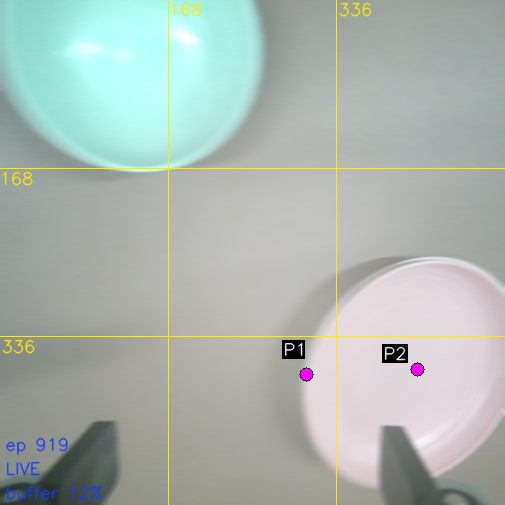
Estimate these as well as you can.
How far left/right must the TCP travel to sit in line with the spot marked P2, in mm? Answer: About 128 millimetres right.
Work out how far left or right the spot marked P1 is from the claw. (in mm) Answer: Probably 32 millimetres right.
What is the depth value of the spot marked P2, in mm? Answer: About 378 millimetres.
